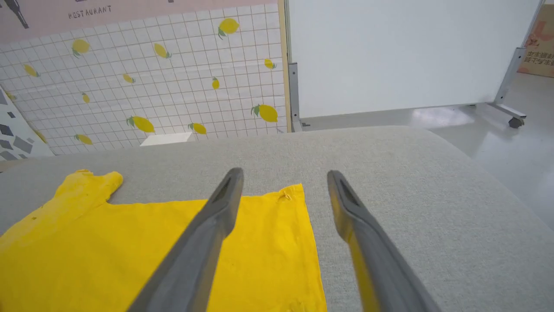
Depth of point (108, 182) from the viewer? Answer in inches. About 13.9 in.
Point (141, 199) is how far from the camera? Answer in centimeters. About 33.5 cm.
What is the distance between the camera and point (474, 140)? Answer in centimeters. About 104.2 cm.
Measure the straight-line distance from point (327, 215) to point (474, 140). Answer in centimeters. About 119.2 cm.
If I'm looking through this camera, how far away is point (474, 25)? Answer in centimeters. About 94.9 cm.
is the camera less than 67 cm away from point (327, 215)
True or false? True.
